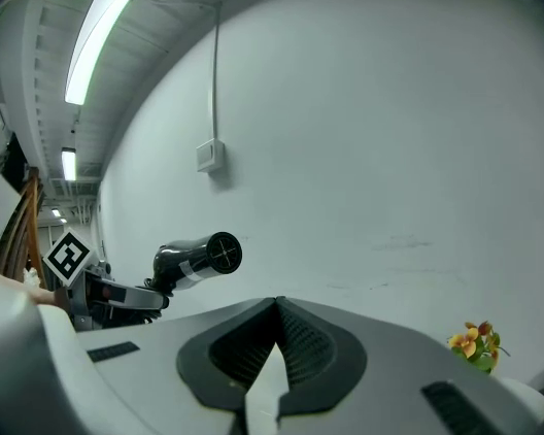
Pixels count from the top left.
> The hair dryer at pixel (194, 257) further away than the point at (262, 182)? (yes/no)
No.
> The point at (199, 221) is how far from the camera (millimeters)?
516 mm.
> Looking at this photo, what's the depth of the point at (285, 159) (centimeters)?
36.4 cm.
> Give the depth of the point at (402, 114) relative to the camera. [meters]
0.238 m.
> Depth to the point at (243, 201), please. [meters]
0.424 m.
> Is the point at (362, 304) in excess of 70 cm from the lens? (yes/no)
No.
